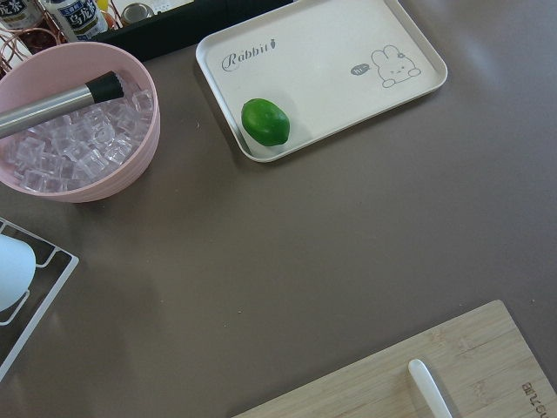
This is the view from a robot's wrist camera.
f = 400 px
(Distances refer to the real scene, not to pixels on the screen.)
* **d(the point at column 490, row 185, the point at column 271, row 204):** 0.274 m.
* **closest to lens, the point at column 529, row 13 or the point at column 144, row 220:** The point at column 144, row 220.
* **camera range to the point at column 271, row 204:** 0.504 m.
* **real distance the point at column 144, row 220 to the point at column 139, row 18:** 0.328 m.
